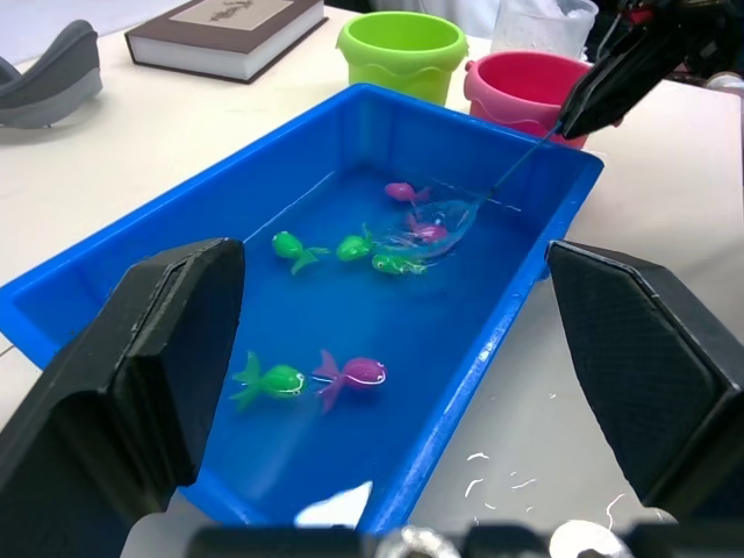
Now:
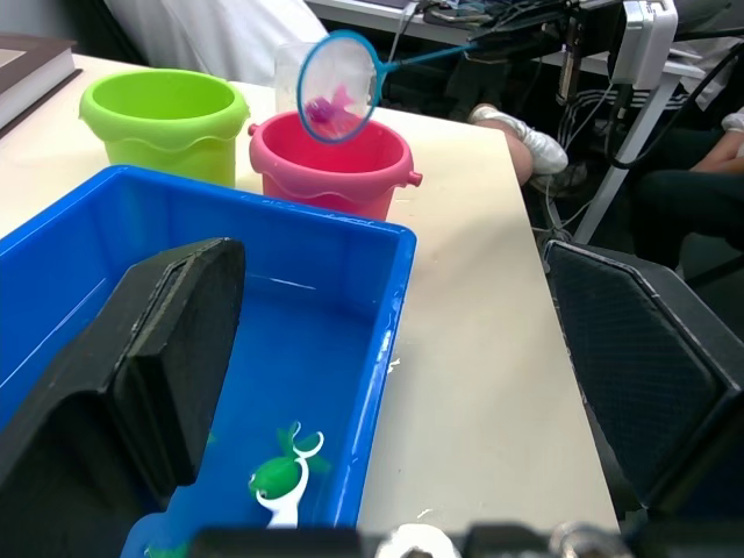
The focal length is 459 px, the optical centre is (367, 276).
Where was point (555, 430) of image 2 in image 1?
hidden
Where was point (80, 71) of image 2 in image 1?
[327, 18]
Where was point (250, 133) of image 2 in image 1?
[467, 68]
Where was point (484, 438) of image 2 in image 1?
hidden
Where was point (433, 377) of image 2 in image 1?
hidden
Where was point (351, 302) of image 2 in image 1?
[530, 221]
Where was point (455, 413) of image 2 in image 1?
hidden
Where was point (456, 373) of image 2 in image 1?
hidden
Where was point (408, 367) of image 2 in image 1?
hidden
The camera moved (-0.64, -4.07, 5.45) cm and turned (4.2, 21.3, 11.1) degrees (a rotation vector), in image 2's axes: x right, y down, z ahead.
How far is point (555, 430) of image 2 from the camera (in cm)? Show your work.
In image 1: hidden, so can't triangulate
Depth by eye ≈ 26.8 cm
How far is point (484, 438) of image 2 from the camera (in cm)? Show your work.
In image 1: hidden, so can't triangulate
Depth by eye ≈ 25.7 cm
